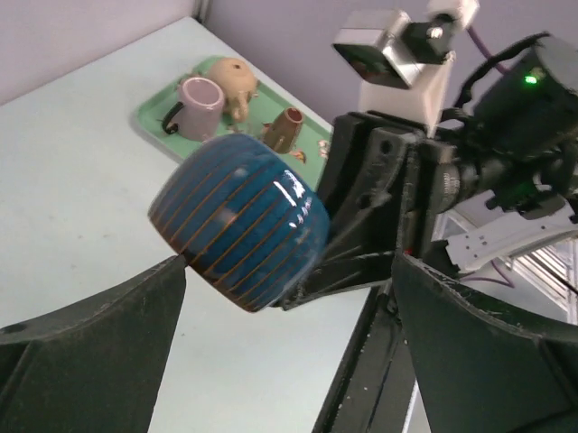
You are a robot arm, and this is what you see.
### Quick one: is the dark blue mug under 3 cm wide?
no

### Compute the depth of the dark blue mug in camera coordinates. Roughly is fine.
14 cm

